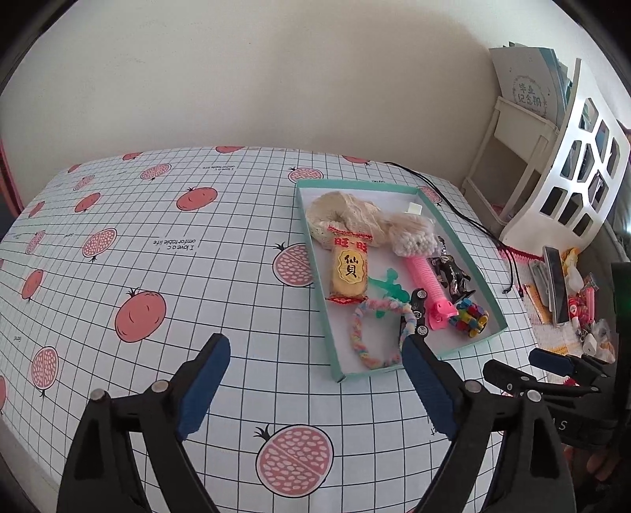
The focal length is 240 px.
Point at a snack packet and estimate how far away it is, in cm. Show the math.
Position in the image: (349, 253)
Edge pixels: (332, 265), (367, 265)
Size in pixels = 367 − 332 = 35 px
Actual size ≈ 3.9 cm
Depth = focal length × actual size / size in pixels = 240 × 3.9 / 35 = 26.7 cm
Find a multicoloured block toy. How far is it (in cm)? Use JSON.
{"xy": [472, 317], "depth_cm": 23.0}
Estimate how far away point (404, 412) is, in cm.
18.2
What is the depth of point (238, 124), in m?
0.46
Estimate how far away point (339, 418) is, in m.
0.18
